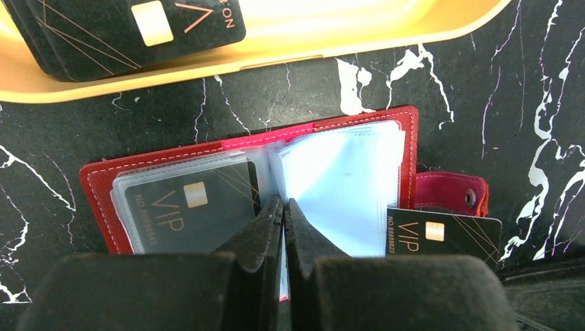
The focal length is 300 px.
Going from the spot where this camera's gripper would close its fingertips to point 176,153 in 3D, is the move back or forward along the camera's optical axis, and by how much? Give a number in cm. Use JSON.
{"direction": "back", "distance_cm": 2.0}

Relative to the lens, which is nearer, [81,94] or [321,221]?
[81,94]

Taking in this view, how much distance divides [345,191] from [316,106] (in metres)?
0.045

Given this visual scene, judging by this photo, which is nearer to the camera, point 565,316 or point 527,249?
point 565,316

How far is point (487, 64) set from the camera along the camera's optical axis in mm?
159

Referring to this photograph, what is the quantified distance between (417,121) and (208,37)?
11.6 centimetres

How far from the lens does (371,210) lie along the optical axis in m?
0.159

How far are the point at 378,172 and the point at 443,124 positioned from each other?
51 mm

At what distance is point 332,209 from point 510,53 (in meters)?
0.130

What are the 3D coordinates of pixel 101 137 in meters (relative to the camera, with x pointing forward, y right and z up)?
(0.119, -0.075, 0.012)

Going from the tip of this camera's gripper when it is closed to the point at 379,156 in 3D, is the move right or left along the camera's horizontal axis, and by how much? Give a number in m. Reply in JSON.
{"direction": "right", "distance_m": 0.049}

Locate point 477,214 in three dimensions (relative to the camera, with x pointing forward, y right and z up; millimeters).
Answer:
(156, 100, -25)

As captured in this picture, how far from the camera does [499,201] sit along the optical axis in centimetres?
20.5

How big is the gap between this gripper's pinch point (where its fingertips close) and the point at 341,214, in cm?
3.2

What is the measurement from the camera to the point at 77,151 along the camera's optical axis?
11.9cm

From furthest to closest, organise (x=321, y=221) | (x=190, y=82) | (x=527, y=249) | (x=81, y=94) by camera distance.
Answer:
1. (x=527, y=249)
2. (x=321, y=221)
3. (x=190, y=82)
4. (x=81, y=94)

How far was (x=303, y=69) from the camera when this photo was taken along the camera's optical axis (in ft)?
0.435

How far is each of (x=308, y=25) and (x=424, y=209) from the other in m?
0.124

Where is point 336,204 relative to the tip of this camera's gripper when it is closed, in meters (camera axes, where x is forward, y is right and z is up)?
(0.004, 0.028, -0.001)

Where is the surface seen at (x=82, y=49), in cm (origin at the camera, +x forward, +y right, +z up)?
(8.4, -5.8, 3.4)

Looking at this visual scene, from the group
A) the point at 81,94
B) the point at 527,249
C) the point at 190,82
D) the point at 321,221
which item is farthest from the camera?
the point at 527,249

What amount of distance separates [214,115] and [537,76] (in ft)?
0.610

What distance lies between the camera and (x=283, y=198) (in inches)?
5.77

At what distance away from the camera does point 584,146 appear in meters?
0.209

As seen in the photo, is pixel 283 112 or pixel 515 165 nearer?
pixel 283 112

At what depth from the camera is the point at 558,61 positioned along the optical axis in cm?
17.3

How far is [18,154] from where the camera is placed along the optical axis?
0.113m
